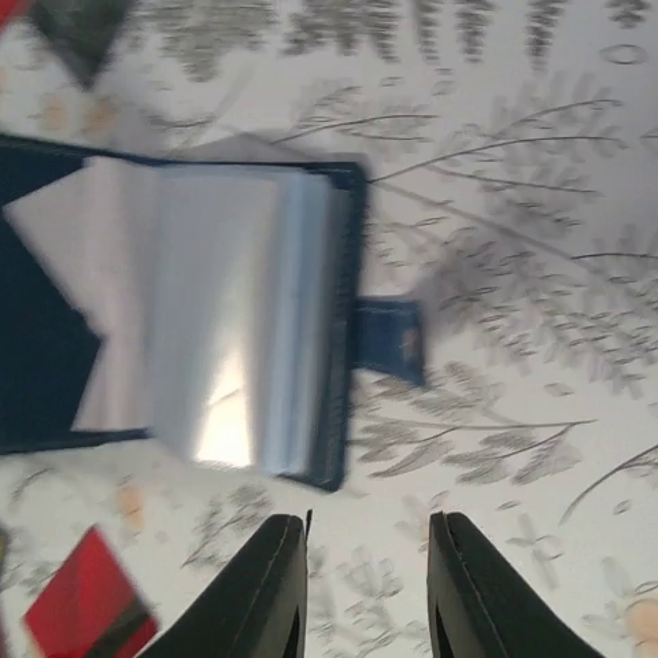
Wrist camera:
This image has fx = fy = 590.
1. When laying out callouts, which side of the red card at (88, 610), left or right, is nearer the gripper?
right
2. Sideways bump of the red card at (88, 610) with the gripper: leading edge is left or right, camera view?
left
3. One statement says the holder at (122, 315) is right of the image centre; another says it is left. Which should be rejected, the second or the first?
the first
